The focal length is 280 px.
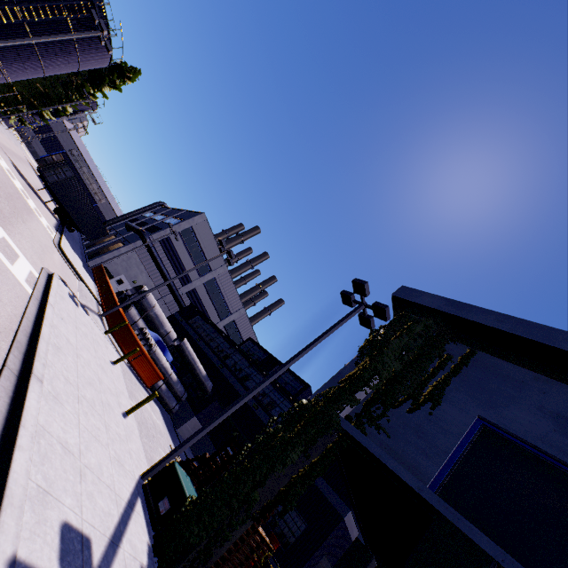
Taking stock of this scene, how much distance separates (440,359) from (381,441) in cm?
336

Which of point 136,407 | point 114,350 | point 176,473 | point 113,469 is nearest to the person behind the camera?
point 113,469

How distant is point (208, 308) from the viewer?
140 ft

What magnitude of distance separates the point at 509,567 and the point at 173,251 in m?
38.9

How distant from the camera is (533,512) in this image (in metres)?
5.65

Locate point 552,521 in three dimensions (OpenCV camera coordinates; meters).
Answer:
(5.18, 4.58, 5.48)

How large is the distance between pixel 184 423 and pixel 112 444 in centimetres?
1528

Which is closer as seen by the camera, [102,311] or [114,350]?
[114,350]

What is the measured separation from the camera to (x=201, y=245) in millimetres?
39812

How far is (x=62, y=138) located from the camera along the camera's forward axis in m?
63.4

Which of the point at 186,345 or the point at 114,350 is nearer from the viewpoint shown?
the point at 114,350

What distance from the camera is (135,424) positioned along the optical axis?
10844 millimetres

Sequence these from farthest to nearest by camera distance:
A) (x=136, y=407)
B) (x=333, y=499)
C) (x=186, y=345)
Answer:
(x=186, y=345), (x=333, y=499), (x=136, y=407)

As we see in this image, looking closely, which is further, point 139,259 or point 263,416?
point 139,259

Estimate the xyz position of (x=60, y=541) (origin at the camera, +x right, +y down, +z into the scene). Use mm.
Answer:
(-3038, 3509, 3865)

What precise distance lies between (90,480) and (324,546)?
1280 cm

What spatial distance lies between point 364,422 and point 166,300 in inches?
1409

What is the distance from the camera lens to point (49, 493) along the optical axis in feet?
13.8

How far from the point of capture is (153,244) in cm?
3516

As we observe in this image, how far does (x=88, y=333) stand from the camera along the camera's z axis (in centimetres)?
1239

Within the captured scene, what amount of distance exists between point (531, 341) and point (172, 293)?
37.0m

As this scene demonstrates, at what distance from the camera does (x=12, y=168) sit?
22531mm

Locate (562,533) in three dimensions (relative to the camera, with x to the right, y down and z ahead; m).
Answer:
(5.20, 4.67, 5.31)
